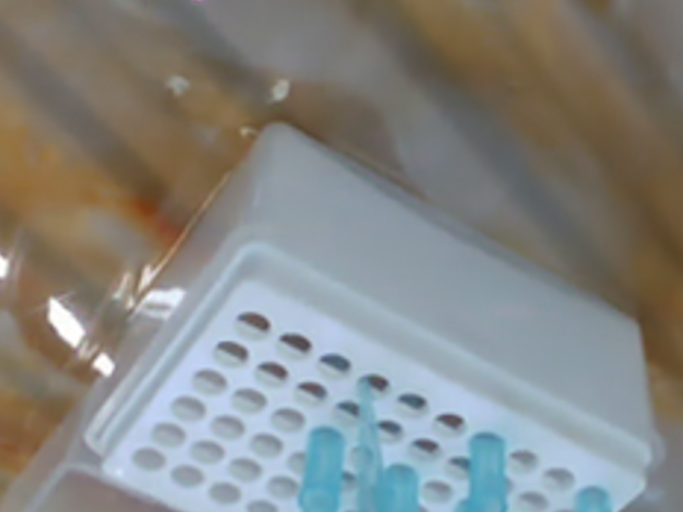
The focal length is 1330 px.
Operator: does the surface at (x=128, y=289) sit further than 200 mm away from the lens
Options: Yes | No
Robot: Yes
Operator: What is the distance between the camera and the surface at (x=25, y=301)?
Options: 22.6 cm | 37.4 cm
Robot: 37.4 cm
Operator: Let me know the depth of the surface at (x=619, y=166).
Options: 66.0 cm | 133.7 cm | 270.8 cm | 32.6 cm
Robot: 32.6 cm
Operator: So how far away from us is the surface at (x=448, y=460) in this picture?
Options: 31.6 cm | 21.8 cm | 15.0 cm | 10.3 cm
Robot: 31.6 cm
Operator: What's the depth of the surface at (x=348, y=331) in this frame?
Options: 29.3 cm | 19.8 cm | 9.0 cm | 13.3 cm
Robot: 29.3 cm
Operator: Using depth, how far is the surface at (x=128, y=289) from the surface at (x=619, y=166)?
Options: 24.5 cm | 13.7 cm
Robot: 13.7 cm
